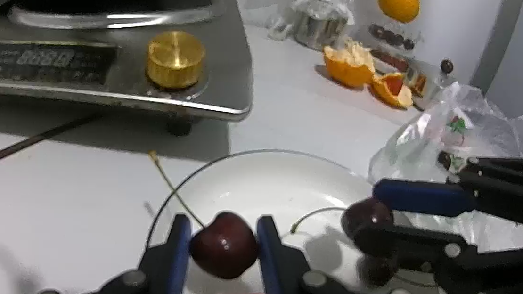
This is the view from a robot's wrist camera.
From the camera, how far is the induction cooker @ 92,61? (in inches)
7.6 in
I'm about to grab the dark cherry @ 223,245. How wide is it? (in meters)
0.026 m
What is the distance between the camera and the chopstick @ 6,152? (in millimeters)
198 mm
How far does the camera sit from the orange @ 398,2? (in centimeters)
45.2 cm
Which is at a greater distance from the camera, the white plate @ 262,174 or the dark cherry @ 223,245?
the white plate
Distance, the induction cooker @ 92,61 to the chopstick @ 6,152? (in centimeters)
11.2 cm
